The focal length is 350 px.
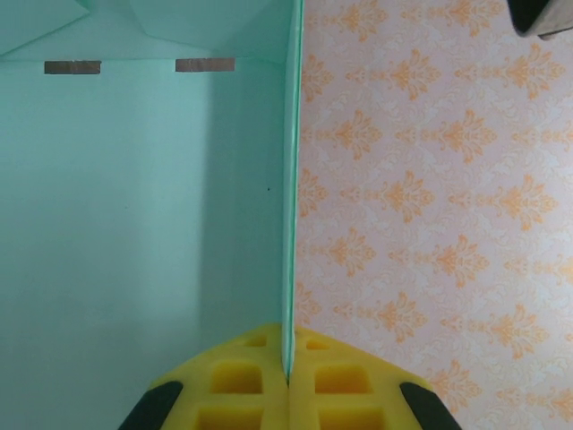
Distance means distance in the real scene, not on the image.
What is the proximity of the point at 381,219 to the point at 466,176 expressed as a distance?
4.11 inches

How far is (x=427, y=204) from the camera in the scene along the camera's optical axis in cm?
40.5

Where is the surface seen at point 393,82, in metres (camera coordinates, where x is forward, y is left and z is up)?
(0.414, -0.123, 0.153)

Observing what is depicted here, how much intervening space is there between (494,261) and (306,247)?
21.4 cm

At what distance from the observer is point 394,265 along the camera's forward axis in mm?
414

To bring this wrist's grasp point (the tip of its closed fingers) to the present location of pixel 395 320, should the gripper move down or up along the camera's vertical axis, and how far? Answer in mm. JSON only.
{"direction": "down", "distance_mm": 93}

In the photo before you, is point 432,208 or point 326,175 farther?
point 326,175

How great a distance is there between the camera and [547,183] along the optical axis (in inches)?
14.69

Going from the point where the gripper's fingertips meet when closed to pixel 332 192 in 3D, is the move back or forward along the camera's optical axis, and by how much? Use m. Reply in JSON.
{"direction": "forward", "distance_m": 0.338}

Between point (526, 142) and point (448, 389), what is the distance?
0.290 m

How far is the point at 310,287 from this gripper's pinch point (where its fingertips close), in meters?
0.350

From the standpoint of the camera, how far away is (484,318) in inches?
15.32

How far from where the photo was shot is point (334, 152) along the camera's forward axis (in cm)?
43.1

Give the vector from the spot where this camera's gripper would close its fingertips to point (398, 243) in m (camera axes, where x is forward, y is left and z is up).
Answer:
(0.319, -0.128, -0.002)

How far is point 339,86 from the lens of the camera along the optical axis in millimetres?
429

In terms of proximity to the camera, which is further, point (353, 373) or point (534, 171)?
point (534, 171)

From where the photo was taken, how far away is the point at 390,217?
0.415 metres

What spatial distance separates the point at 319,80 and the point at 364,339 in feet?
1.062

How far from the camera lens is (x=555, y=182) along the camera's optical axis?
1.218 feet

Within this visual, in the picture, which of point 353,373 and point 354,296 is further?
point 354,296

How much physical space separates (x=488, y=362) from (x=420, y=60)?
0.353 metres

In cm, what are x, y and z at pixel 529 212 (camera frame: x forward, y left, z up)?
(37.8, -26.1, -0.1)

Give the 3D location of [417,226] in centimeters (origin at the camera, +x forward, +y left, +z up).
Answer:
(40.7, -14.9, -1.6)

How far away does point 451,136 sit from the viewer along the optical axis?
1.306 ft

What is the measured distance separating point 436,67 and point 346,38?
0.113 m
